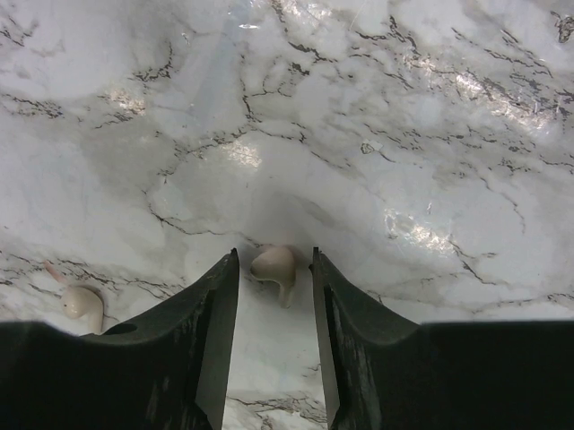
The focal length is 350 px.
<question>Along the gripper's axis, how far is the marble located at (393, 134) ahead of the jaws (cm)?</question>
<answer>2.4 cm</answer>
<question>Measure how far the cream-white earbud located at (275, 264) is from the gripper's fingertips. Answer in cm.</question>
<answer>0.3 cm</answer>
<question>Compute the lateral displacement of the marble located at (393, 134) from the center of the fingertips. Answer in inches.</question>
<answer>Right 1.7 in</answer>
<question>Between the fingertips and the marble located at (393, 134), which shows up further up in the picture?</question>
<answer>The marble located at (393, 134)</answer>
